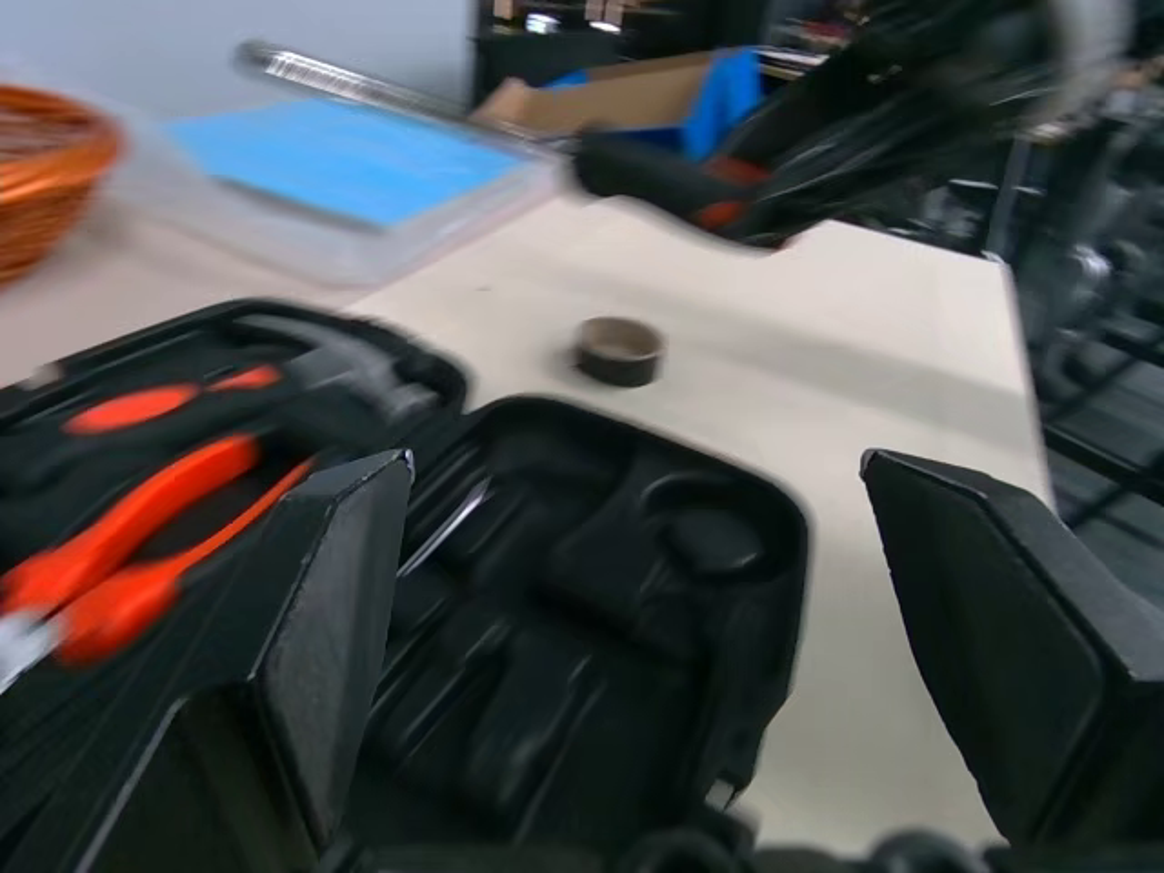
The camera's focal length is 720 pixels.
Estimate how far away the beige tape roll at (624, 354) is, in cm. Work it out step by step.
Real size: about 4.6 cm
Endpoints: (576, 338), (657, 365)
Apparent size = sqrt((657 - 576)^2 + (365 - 338)^2) = 85 px
Distance from the camera = focal length * real size / apparent size = 720 * 4.6 / 85 = 39.0 cm
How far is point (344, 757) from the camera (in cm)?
7.2
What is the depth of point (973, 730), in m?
0.075
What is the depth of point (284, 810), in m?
0.063
